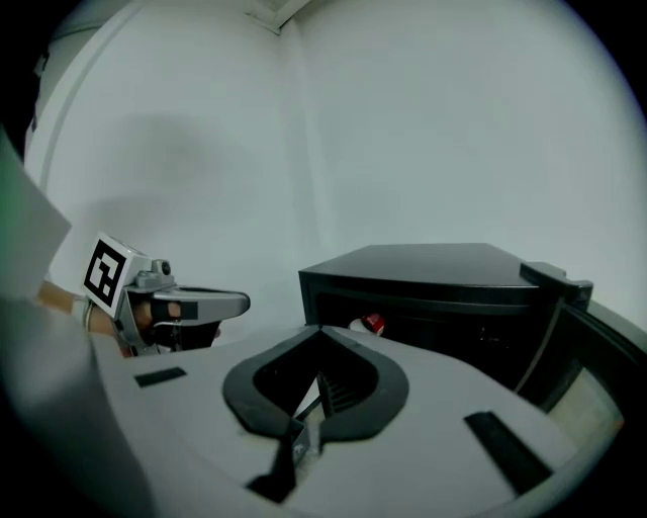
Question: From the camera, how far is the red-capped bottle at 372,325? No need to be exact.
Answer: Depth: 28 centimeters.

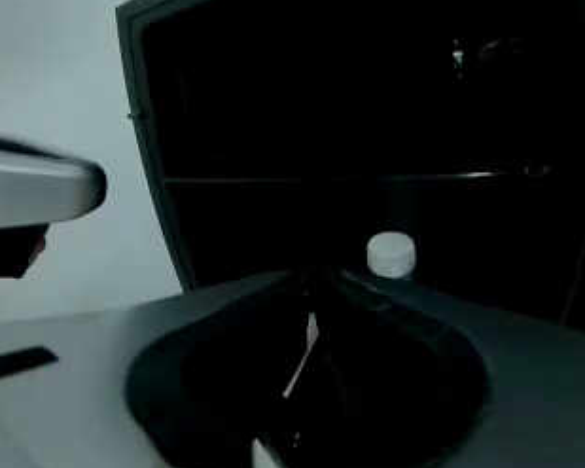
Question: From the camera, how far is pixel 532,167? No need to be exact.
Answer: Depth: 14 centimeters.

